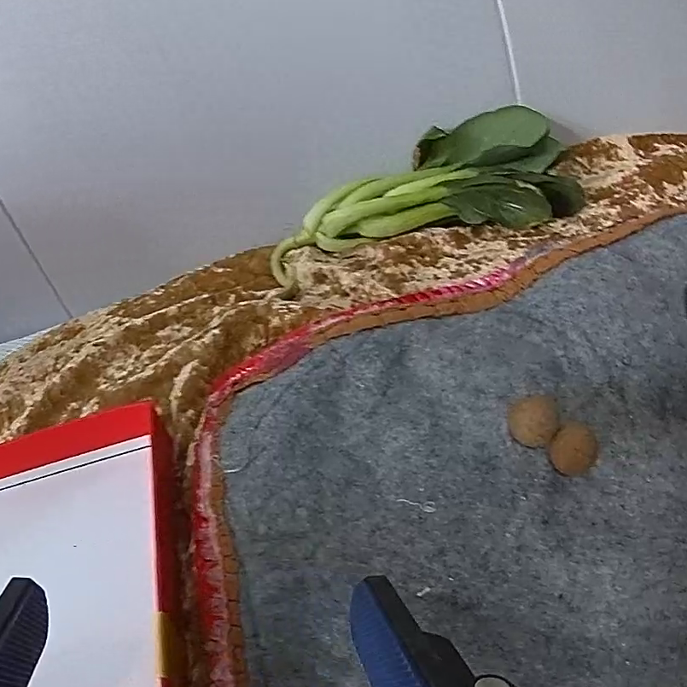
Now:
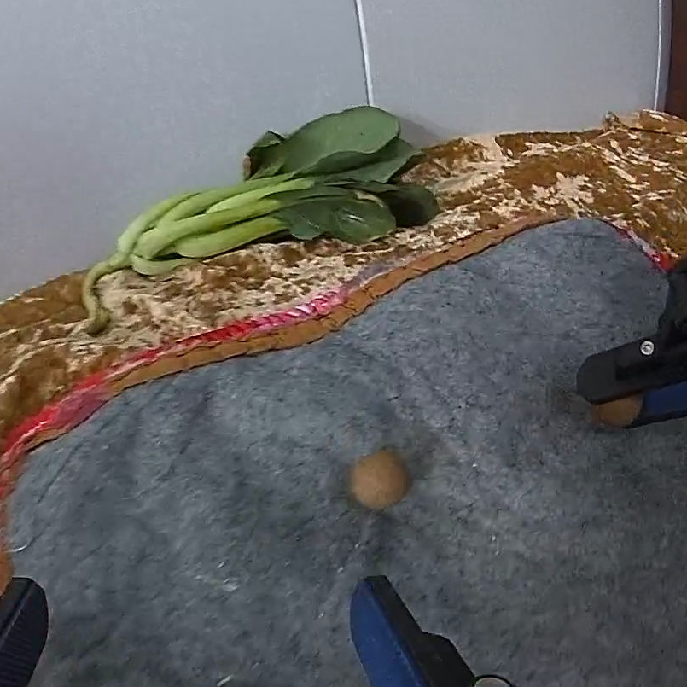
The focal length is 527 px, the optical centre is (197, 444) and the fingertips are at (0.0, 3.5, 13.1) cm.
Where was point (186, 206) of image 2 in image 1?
[365, 191]
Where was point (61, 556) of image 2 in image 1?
[275, 478]
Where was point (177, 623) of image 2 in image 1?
[380, 541]
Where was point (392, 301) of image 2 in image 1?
[554, 277]
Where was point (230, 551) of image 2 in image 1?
[429, 478]
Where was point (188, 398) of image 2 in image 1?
[386, 348]
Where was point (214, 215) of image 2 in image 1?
[391, 199]
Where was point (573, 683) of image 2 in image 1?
out of view
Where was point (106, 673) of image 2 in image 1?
[313, 584]
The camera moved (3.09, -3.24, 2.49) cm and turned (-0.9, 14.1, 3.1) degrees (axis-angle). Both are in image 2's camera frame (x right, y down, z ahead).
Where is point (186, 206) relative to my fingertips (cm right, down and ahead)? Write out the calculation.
Match in image 1: (365, 191)
Lens distortion: too large to triangulate
Depth by eye ≈ 30.3 cm
Right of the camera ≈ -0.7 cm
Down from the camera ≈ -14.7 cm
From the fingertips = (right, down, depth) − fingertips = (-0.7, -14.7, 30.3) − (0.0, 3.5, 13.1) = (-0.7, -18.2, 17.2) cm
Would the fingertips close on that exact spot? no
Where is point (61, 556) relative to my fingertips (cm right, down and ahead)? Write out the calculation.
Match in image 1: (275, 478)
Lens distortion: small
With the camera's turn undone = (275, 478) rotated by (0.9, -14.1, -3.1) degrees = (146, 469)
Parallax in y = 469 − 556 = -87 px
Pixels from centre = 469 − 444 = 25 px
Depth = (focal length × move down − pixels from centre × move ahead) ÷ parallax = (527 × (-3.24) − 25 × 2.49) ÷ (-87) = (-1707.48 − 62.25) ÷ (-87) = -1769.73 ÷ (-87) = 20.3 cm
Right of the camera ≈ -5.4 cm
Down from the camera ≈ 4.5 cm
From the fingertips = (right, down, depth) − fingertips = (-5.4, 4.5, 20.3) − (0.0, 3.5, 13.1) = (-5.4, 1.0, 7.2) cm
Would the fingertips close on that exact spot? no
